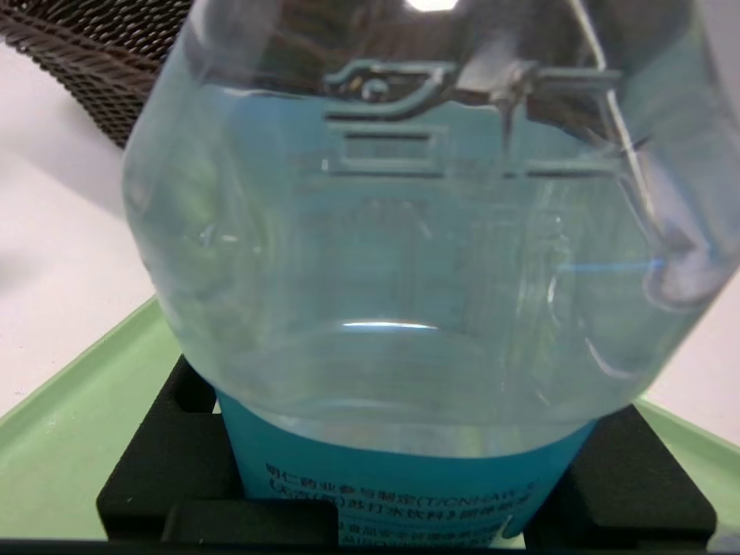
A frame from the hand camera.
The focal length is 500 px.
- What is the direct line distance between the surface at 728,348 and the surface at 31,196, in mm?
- Straight line: 419 millimeters.
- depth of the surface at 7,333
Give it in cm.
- 24.5 centimeters.
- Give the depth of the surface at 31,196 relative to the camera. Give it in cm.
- That's 32.6 centimeters.
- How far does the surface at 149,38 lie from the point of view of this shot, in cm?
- Its depth is about 36.5 centimeters.
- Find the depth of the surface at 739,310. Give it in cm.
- Depth: 26.4 centimeters.
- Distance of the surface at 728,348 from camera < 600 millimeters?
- Yes.
